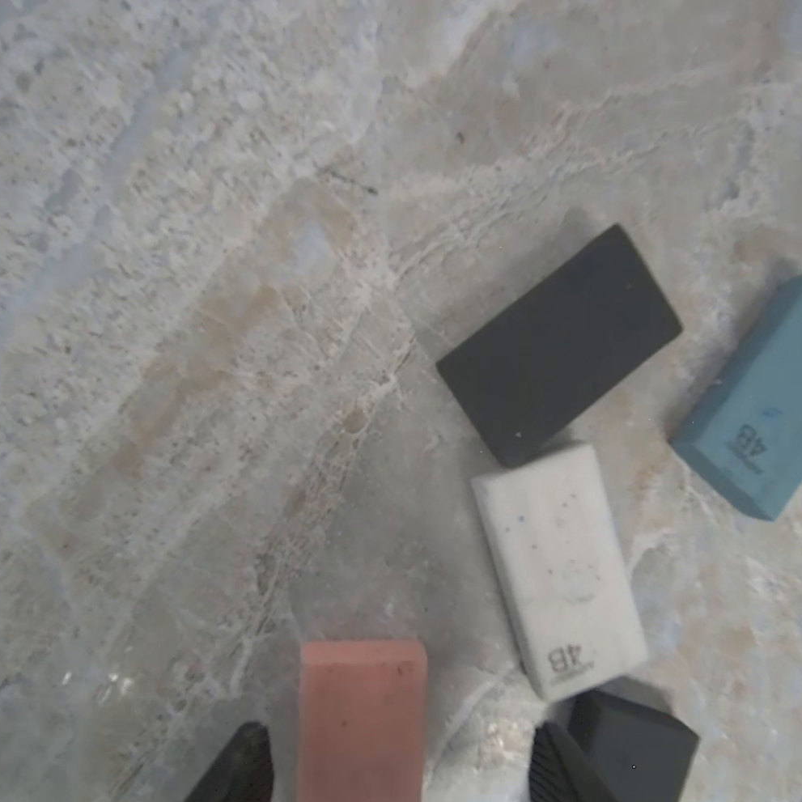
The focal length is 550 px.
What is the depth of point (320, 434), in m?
0.110
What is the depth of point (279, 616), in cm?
11.1
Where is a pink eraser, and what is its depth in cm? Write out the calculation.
Location: (362, 767)
Endpoints: (297, 767), (423, 771)
Size in the image = sqrt((423 - 297)^2 + (771 - 767)^2) = 126 px
Physical size: about 2.4 cm
Distance = focal length * physical size / size in the image = 550 * 2.4 / 126 = 10.5 cm
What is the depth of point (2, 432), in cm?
10.3
